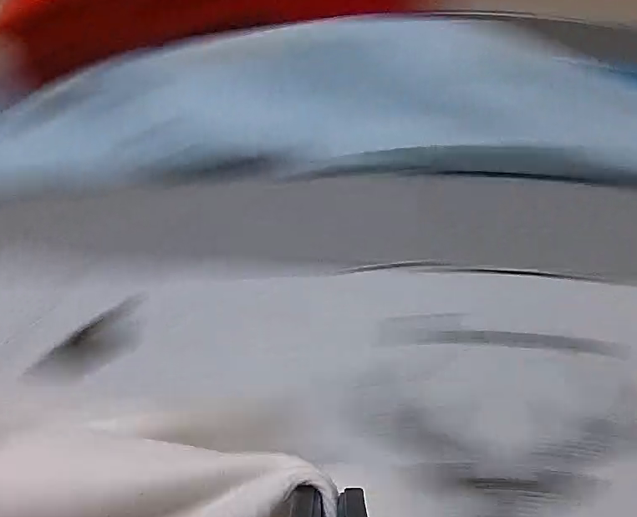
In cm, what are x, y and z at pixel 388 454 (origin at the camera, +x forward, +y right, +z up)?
(31.2, 3.6, -10.1)

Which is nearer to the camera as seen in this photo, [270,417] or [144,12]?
[270,417]

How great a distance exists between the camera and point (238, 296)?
448 mm

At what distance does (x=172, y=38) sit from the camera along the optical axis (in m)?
0.70

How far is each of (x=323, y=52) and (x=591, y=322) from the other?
0.39 meters

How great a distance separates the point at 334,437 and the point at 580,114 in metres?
0.40

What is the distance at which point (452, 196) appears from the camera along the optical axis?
1.716ft

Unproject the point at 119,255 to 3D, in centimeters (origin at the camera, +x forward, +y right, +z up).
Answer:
(52.3, -17.1, 0.5)

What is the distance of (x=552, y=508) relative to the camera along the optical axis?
0.881ft

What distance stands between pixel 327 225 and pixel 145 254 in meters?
0.15

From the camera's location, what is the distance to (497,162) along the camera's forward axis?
558 millimetres

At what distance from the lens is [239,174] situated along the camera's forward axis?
61.8 cm

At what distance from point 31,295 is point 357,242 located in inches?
10.86

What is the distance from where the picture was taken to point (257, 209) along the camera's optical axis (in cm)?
55.3

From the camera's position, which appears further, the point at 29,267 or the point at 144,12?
the point at 144,12

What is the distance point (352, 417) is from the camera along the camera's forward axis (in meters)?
0.34

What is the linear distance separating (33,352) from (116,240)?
5.85 inches

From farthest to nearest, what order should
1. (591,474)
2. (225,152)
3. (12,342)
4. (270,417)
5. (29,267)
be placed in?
1. (225,152)
2. (29,267)
3. (12,342)
4. (270,417)
5. (591,474)

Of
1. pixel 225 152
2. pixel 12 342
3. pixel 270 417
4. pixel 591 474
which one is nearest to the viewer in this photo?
pixel 591 474

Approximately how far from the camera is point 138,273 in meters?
0.49

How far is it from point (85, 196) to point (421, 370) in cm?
43.9

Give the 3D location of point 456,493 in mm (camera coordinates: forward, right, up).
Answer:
(285, 68, -114)

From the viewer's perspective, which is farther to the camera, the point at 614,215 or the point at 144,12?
the point at 144,12
